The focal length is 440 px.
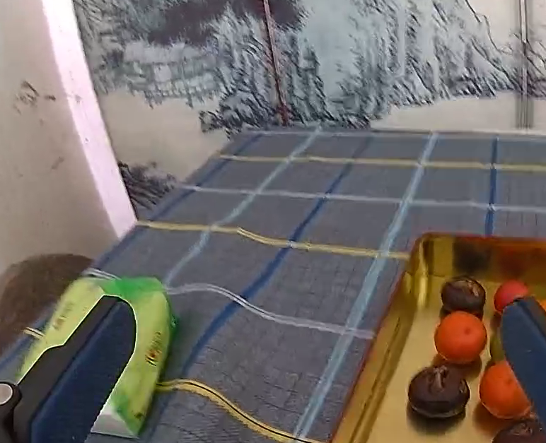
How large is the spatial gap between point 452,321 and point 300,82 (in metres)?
0.662

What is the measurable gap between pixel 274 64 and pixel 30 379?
0.839m

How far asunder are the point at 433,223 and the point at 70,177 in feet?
3.099

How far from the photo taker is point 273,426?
0.927ft

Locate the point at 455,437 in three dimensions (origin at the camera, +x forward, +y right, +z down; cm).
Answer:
(24.1, 11.4, 14.5)

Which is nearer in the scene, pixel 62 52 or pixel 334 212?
pixel 334 212

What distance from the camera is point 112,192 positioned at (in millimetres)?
1174

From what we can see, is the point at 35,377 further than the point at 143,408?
No

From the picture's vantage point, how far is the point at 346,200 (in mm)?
536

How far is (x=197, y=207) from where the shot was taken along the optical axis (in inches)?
23.28

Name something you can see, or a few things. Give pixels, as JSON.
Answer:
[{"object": "green tissue pack", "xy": [141, 331]}]

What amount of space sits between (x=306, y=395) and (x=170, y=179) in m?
0.863

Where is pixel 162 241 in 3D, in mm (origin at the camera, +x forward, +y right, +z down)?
(525, -136, 26)

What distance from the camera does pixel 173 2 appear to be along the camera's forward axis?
32.18 inches

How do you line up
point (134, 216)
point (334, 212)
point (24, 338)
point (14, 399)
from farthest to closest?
1. point (134, 216)
2. point (334, 212)
3. point (24, 338)
4. point (14, 399)

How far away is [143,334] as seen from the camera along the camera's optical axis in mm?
323

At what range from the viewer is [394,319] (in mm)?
311

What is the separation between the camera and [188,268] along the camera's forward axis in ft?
1.522
